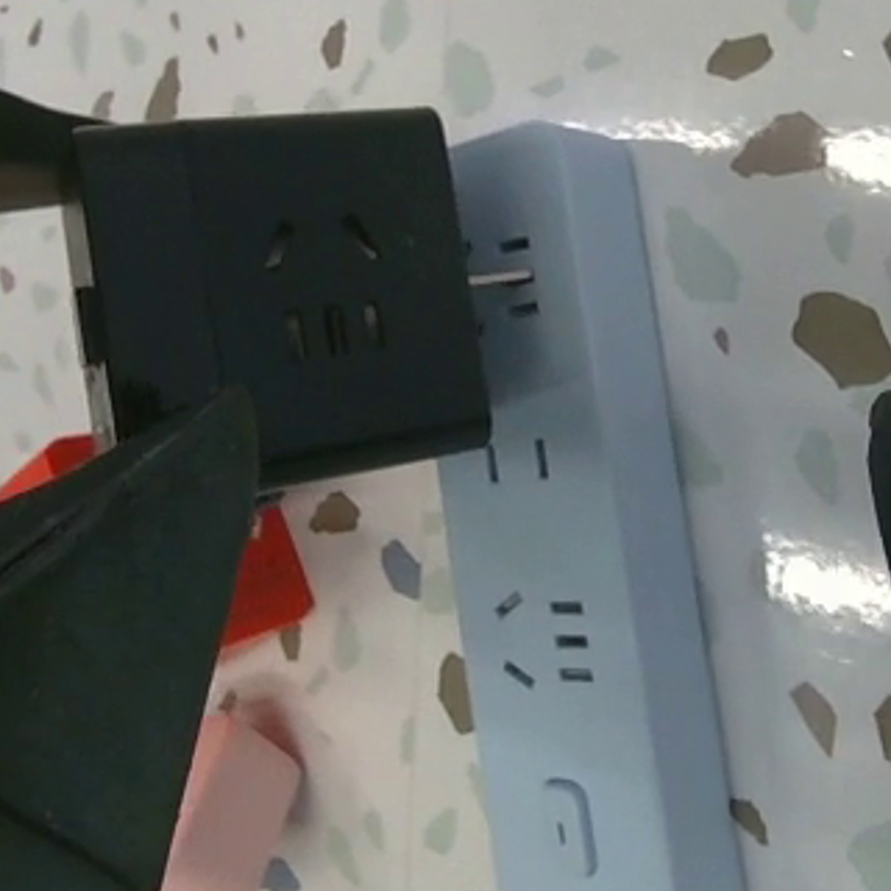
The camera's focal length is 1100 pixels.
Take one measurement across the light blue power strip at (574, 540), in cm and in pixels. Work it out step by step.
Physical size ≈ 4.9 cm
Edge pixels: (453, 560), (690, 523)
Size in the image = √((690 − 453)² + (560 − 523)²) = 240 px
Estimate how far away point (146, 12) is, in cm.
32.8
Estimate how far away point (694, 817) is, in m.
0.204
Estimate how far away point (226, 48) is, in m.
0.307
